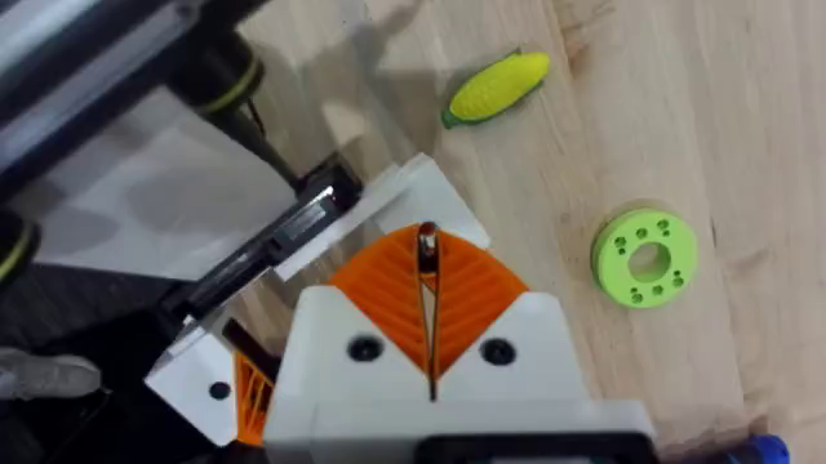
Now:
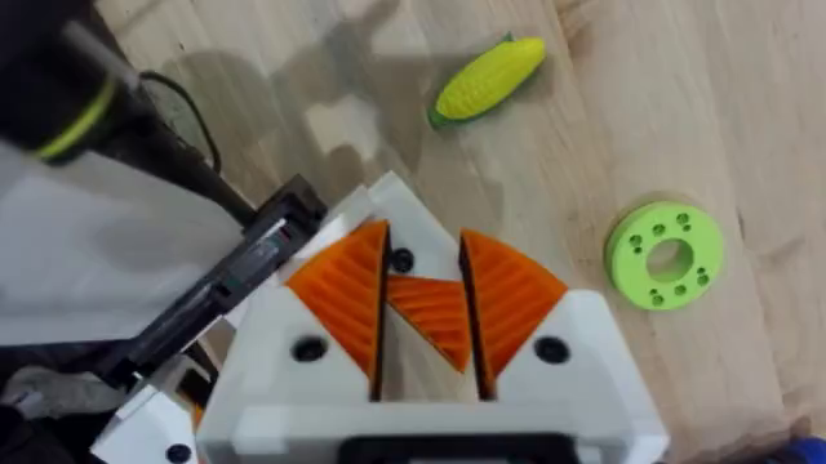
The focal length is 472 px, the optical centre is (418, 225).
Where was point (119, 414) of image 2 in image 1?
[171, 351]
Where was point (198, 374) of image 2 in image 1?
[237, 324]
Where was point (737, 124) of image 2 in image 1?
[714, 143]
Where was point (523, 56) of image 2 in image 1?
[529, 68]
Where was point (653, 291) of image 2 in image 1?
[634, 290]
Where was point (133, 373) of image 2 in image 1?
[187, 314]
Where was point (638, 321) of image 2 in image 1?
[618, 318]
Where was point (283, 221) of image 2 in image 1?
[330, 188]
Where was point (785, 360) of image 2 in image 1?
[747, 362]
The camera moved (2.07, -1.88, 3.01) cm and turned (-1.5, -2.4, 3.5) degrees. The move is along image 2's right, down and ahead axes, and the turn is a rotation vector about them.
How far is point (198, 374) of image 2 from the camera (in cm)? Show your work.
Same point in image 1: (237, 324)
Lens distortion: small
With the camera's turn undone = (237, 324) rotated by (1.5, 2.4, -3.5) degrees = (266, 320)
Shift in x = 266 − 198 = 68 px
Pixels from centre = 266 − 418 = -152 px
Depth = (focal length × move right − pixels from centre × move ahead) / shift = (472 × 2.07 − (-152) × 3.01) / 68 = (977.04 − (-457.52)) / 68 = 1434.56 / 68 = 21.1 cm
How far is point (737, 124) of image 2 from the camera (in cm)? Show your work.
Same point in image 1: (714, 143)
Lens distortion: small
With the camera's turn undone = (714, 143) rotated by (1.5, 2.4, -3.5) degrees = (738, 109)
Shift in y = 109 − 124 = -15 px
Pixels from centre = 109 − 225 = -116 px
Depth = (focal length × move down − pixels from centre × move ahead) / shift = (472 × (-1.88) − (-116) × 3.01) / (-15) = (-887.36 − (-349.16)) / (-15) = -538.2 / (-15) = 35.9 cm
